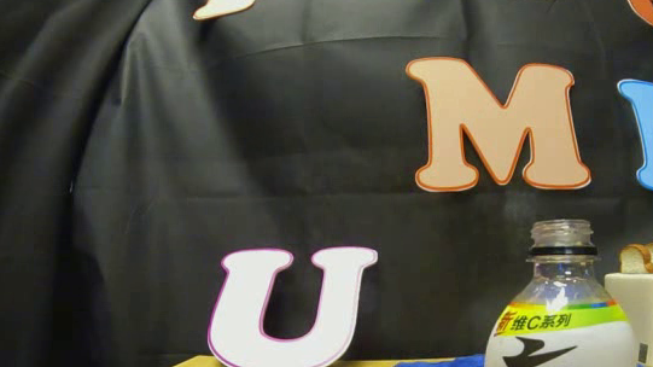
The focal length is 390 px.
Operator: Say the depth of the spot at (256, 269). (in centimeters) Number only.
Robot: 67.3
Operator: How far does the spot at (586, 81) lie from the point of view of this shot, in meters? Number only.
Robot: 0.727
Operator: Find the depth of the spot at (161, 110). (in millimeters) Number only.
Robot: 817
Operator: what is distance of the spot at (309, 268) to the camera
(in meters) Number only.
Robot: 0.687
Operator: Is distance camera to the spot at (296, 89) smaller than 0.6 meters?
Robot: no
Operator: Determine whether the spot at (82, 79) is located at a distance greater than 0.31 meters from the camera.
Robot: yes
